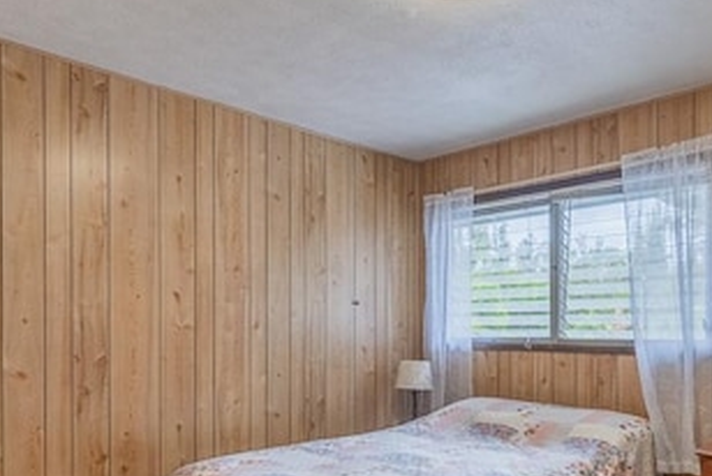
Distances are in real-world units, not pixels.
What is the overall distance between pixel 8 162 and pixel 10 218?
0.73ft

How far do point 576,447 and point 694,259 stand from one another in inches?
42.0

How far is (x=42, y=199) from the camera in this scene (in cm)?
293

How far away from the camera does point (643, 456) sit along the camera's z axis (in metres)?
2.73

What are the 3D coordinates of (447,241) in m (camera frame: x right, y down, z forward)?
(0.61, 0.04, 4.07)

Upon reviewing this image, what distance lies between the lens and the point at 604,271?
330 cm

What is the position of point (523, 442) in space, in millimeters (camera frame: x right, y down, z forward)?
(831, 1012, 2902)

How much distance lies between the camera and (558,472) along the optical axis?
92.8 inches

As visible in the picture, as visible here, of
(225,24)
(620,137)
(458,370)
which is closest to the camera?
(225,24)

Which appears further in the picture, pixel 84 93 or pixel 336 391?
pixel 336 391

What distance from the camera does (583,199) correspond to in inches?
136

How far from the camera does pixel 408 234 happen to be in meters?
4.34

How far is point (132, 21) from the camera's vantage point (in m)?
2.67

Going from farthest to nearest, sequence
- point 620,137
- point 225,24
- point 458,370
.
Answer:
point 458,370 > point 620,137 > point 225,24

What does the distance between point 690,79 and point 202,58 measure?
2.19 m

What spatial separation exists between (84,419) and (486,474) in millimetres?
1795

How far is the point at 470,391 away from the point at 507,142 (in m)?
1.57

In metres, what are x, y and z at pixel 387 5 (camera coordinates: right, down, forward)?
(0.14, -0.81, 2.41)

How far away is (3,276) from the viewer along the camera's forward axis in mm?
2779

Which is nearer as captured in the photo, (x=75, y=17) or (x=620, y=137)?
(x=75, y=17)

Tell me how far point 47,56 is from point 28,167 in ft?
1.58

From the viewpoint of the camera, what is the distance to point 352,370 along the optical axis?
12.9ft

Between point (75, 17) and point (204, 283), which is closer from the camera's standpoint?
point (75, 17)
